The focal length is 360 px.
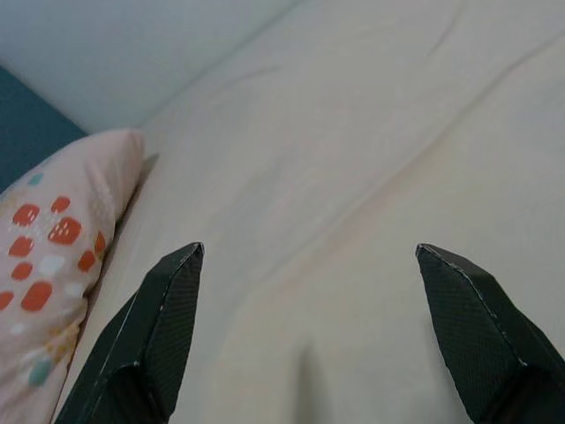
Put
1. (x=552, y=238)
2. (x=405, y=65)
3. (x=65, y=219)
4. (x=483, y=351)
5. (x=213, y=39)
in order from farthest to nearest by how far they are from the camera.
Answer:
(x=213, y=39) > (x=65, y=219) > (x=405, y=65) > (x=552, y=238) > (x=483, y=351)

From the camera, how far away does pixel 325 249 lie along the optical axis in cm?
23.0

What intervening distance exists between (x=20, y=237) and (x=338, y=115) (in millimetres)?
385

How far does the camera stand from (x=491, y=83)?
9.31 inches

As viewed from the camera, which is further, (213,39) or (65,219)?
(213,39)

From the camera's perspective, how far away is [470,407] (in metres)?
0.079

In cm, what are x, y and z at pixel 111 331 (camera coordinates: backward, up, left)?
(-7.0, -2.4, 3.4)

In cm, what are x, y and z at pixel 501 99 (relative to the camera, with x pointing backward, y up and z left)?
(-22.3, 6.8, -13.6)

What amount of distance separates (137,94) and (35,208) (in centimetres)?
55.2

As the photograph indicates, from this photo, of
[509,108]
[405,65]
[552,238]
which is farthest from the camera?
[405,65]

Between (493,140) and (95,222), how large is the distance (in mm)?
463

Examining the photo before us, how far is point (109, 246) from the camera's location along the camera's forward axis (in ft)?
1.704

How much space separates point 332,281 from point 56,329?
334 mm

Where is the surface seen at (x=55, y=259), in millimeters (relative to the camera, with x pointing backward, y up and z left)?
(-412, -59, 265)

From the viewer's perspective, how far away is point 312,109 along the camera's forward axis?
36.8cm

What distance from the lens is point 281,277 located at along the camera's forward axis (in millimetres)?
238

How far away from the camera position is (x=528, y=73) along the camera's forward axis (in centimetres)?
22.4

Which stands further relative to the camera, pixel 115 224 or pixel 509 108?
pixel 115 224

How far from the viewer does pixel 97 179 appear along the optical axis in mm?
506

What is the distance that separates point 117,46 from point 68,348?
0.755m

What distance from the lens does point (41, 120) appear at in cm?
91.2

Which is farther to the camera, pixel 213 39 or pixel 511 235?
pixel 213 39

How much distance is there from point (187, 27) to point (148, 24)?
9.3cm
